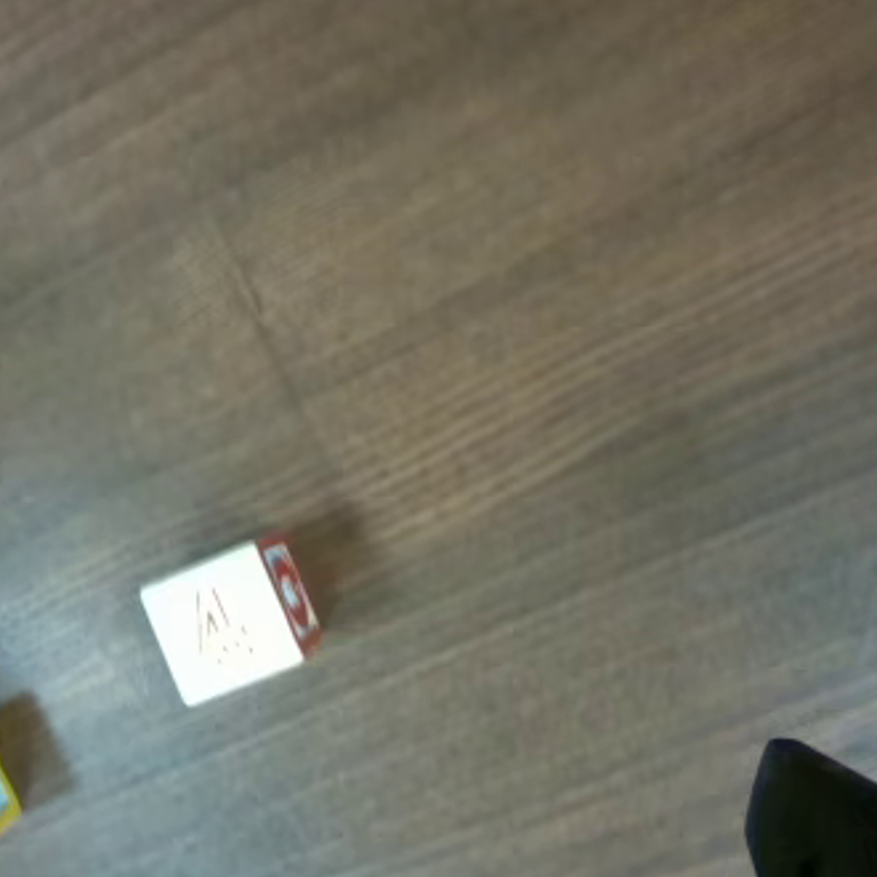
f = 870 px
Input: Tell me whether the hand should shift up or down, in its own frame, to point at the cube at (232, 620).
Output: Down
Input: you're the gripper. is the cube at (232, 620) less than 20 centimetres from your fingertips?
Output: Yes
